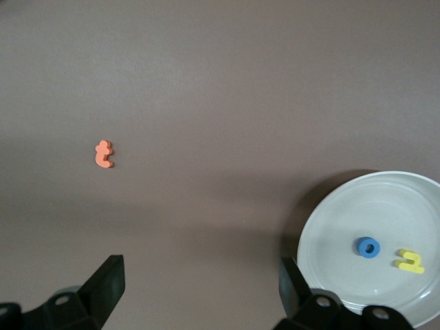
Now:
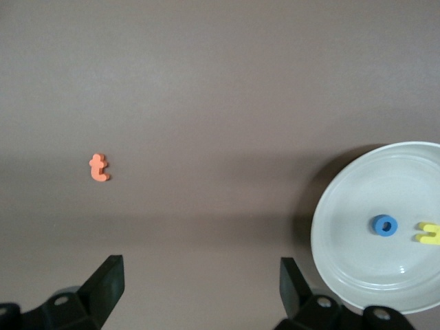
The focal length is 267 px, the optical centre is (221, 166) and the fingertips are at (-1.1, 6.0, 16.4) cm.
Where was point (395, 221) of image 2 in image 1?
[378, 244]
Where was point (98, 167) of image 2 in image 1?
[104, 153]
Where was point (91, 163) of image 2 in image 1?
[97, 148]
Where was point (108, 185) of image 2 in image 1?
[110, 172]
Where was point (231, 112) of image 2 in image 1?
[239, 120]
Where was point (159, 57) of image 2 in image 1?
[178, 58]
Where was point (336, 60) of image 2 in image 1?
[343, 87]
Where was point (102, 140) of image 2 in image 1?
[111, 128]
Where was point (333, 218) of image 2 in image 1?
[320, 235]
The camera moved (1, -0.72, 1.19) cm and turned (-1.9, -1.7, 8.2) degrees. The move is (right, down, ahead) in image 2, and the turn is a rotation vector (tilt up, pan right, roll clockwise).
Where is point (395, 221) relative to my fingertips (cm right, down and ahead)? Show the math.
In image 1: (378, 244)
Lens distortion: small
With the camera's turn undone = (378, 244) rotated by (1.9, 1.7, -8.2) degrees = (397, 212)
Parallax in y = 212 - 221 = -9 px, too small to triangulate
Estimated depth ≈ 29.5 cm
Right of the camera ≈ 19.5 cm
Down from the camera ≈ 6.2 cm
Offset = (right, down, depth) - fingertips = (19.5, 6.2, 29.5) - (-1.1, 6.0, 16.4) = (20.6, 0.2, 13.1) cm
Between the fingers? no
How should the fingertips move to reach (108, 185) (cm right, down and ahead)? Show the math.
In image 1: (110, 172)
Lens distortion: small
With the camera's turn undone = (110, 172) rotated by (1.9, 1.7, -8.2) degrees = (121, 178)
Parallax in x = 121 - 108 = 13 px
Pixels from centre = 121 - 221 = -100 px
Depth = (focal length × move right - pixels from centre × move ahead) / parallax = (267 × 1 - (-100) × 1.19) / 13 = (267 - (-119)) / 13 = 386 / 13 = 29.7 cm
Right of the camera ≈ -12.7 cm
Down from the camera ≈ 2.2 cm
Offset = (right, down, depth) - fingertips = (-12.7, 2.2, 29.7) - (-1.1, 6.0, 16.4) = (-11.6, -3.8, 13.3) cm
Between the fingers? no
